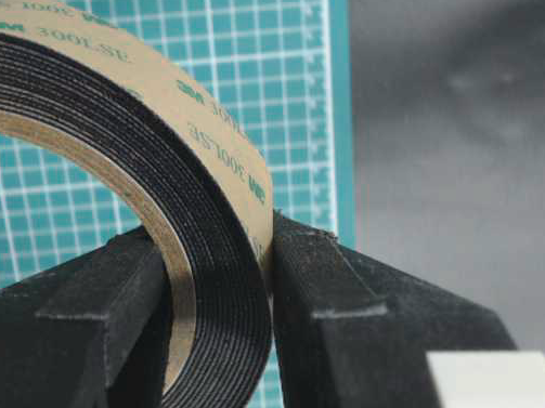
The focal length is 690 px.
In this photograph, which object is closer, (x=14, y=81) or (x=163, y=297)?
(x=14, y=81)

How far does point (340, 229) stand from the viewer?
0.33 m

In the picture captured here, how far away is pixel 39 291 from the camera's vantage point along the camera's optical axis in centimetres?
10.3

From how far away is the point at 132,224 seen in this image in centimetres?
31.4

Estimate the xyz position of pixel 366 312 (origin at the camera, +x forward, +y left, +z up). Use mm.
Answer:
(93, -13, -14)

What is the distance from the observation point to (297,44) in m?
0.30

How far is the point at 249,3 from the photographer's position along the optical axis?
0.956 feet

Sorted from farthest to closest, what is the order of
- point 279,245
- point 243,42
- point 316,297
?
point 243,42, point 279,245, point 316,297

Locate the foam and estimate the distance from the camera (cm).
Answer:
[118, 126], 10.5 cm

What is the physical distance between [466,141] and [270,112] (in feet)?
0.31

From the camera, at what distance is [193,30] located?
0.959 feet

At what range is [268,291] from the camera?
0.406 feet

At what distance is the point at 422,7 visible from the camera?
303 millimetres

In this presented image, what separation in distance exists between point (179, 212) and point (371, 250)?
0.24 meters

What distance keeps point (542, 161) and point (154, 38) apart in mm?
189

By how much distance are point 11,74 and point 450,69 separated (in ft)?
0.81

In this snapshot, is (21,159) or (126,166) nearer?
(126,166)

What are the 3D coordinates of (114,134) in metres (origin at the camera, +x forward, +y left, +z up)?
(0.105, 0.024, 0.011)
